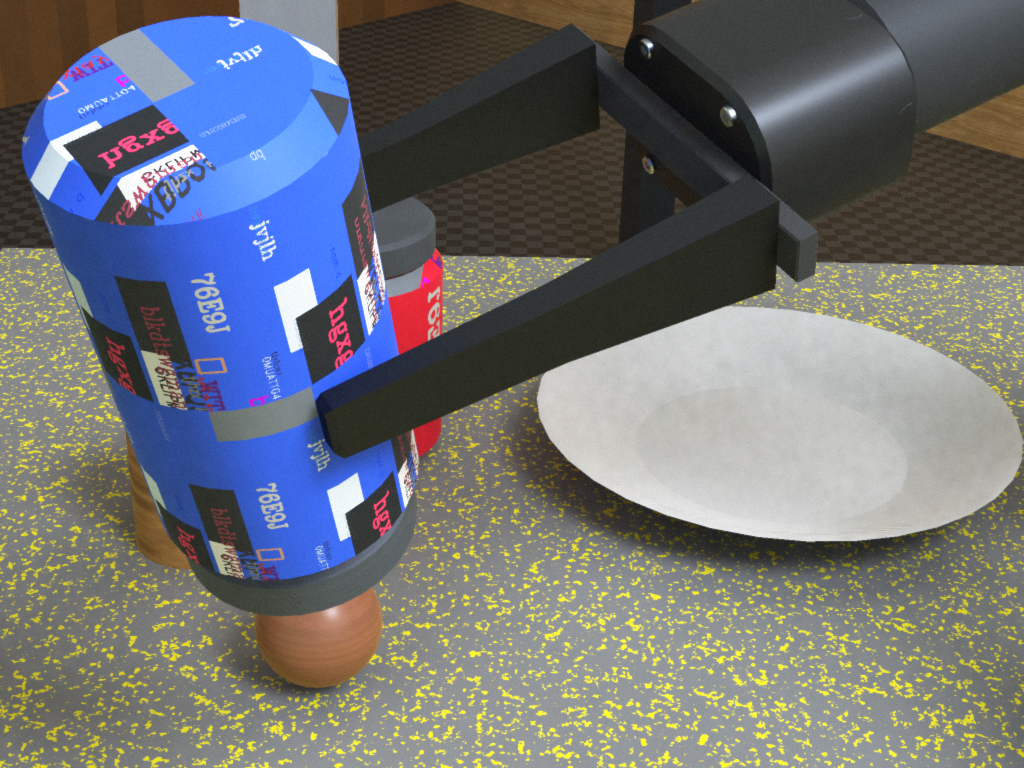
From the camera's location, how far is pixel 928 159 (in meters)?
3.284

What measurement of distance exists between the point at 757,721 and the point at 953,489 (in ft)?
0.524

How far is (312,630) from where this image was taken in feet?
1.677

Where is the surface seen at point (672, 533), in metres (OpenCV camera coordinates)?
(0.063, 0.059, 0.626)

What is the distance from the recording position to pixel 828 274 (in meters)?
0.855

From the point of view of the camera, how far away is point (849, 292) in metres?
0.835

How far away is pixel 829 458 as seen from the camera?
674 mm

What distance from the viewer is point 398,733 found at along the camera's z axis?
51.7cm

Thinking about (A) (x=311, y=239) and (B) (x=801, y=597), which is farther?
(B) (x=801, y=597)

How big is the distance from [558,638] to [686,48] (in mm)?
253

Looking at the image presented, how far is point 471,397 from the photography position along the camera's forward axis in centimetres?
34.7

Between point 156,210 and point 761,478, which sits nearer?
point 156,210

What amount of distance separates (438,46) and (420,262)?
3379mm

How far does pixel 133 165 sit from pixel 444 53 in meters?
3.646

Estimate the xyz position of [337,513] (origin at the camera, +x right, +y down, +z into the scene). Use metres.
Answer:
(-0.039, 0.029, 0.359)

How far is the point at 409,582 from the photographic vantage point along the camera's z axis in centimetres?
59.2

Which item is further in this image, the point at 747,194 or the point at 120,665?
the point at 120,665
